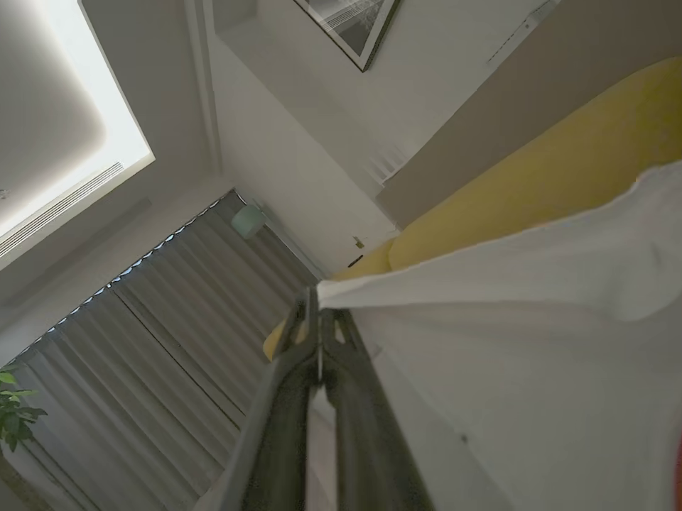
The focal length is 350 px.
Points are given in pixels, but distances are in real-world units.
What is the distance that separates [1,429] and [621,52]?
3.52m

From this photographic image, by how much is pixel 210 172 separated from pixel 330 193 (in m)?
1.84

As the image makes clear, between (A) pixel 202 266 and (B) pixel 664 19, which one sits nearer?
(B) pixel 664 19

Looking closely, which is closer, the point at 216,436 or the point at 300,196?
the point at 300,196

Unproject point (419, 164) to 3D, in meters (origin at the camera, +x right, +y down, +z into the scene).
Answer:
(0.315, -0.369, 1.450)

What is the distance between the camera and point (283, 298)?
11.243 feet

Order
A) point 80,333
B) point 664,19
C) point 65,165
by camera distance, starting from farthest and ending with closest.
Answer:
point 80,333 → point 65,165 → point 664,19

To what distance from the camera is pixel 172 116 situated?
2.43 metres

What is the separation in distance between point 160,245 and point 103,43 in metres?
1.93

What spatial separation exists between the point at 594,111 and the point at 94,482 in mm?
3899

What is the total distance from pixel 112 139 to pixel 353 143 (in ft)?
5.70

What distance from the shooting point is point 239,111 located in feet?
7.42

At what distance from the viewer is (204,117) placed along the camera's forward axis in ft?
8.65

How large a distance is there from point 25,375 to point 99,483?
1.13m

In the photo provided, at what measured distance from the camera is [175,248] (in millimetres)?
3280

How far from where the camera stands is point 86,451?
2.68m

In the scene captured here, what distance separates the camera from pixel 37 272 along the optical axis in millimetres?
2578

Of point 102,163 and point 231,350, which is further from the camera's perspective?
point 231,350

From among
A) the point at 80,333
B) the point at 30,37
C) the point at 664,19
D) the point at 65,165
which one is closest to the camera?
the point at 664,19

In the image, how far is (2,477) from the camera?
199.7 cm

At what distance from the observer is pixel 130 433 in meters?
2.81

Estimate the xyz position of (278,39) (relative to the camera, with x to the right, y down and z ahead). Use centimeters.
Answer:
(-34.5, -119.6, 193.2)

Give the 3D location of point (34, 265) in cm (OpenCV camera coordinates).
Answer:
(-238.5, 7.0, 249.5)
